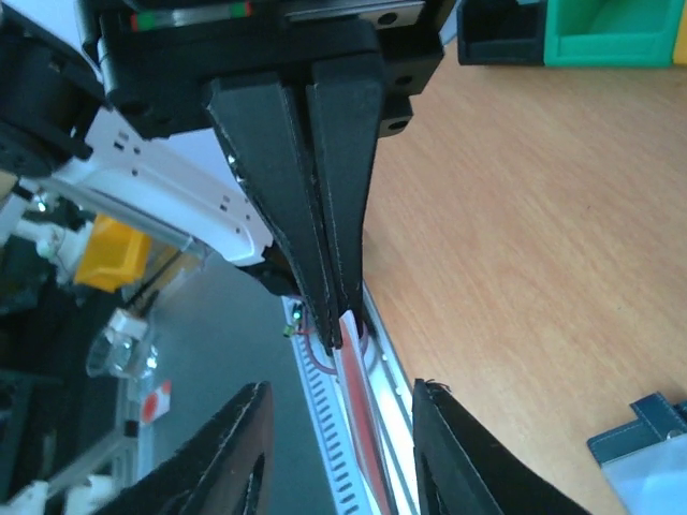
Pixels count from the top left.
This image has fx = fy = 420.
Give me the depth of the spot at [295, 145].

In camera coordinates, the spot at [295, 145] has a depth of 11.0cm.

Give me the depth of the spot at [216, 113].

In camera coordinates, the spot at [216, 113] has a depth of 10.4cm.

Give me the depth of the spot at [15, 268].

In camera coordinates, the spot at [15, 268] has a depth of 455.4cm.

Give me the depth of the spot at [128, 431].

In camera coordinates, the spot at [128, 431] has a depth of 72.5cm.

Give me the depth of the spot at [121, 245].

In camera coordinates, the spot at [121, 245] has a depth of 88.6cm.

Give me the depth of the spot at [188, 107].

In camera coordinates, the spot at [188, 107] has a depth of 11.7cm.

